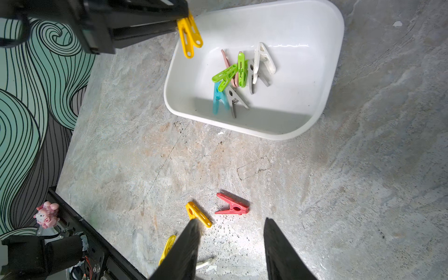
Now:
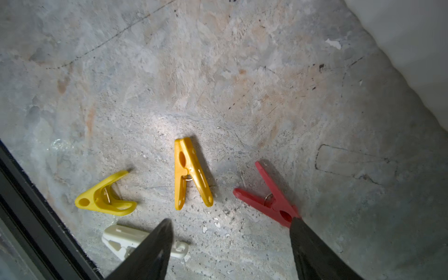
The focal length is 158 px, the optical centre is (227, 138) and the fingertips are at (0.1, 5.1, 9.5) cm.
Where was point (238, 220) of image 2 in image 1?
[226, 227]
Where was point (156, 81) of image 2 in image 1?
[173, 186]
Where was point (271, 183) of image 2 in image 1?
[227, 199]
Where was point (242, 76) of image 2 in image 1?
[199, 164]
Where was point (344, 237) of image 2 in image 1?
[270, 203]
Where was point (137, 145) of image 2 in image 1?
[175, 219]
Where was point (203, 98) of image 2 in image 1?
[190, 181]
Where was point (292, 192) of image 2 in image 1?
[239, 197]
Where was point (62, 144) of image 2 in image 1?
[147, 241]
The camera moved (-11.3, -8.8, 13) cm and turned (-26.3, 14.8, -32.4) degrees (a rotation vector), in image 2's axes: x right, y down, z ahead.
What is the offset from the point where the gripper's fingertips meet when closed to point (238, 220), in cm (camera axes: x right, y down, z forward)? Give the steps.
Same point in image 1: (226, 227)
Lens distortion: small
Corrected for the turn = (226, 227) rotated by (26.3, -14.8, 32.4) degrees = (162, 128)
Shift in y = 128 - 220 = -92 px
Pixels from centre = 128 - 138 = -10 px
Depth = (focal length * move down - pixels from centre * move ahead) / shift = (158 * (-8.8) - (-10) * 13) / (-92) = (-1390.4 - (-130)) / (-92) = -1260.4 / (-92) = 13.7 cm
Right of the camera ≈ 1.0 cm
Down from the camera ≈ 6.6 cm
Offset = (right, down, depth) - fingertips = (1.0, 6.6, 13.7) - (0.1, 5.1, 9.5) = (0.9, 1.5, 4.2) cm
Between the fingers? no
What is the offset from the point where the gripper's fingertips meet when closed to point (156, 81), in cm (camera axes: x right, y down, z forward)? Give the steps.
Same point in image 1: (173, 186)
Lens distortion: small
Corrected for the turn = (173, 186) rotated by (26.3, -14.8, 32.4) degrees = (123, 61)
Shift in x = 123 - 156 = -33 px
Pixels from centre = 123 - 227 = -104 px
Depth = (focal length * move right - pixels from centre * move ahead) / shift = (158 * (-11.3) - (-104) * 13) / (-33) = (-1785.4 - (-1352)) / (-33) = -433.4 / (-33) = 13.1 cm
Right of the camera ≈ -5.9 cm
Down from the camera ≈ -4.4 cm
Offset = (right, down, depth) - fingertips = (-5.9, -4.4, 13.1) - (0.1, 5.1, 9.5) = (-6.0, -9.5, 3.6) cm
Between the fingers? no
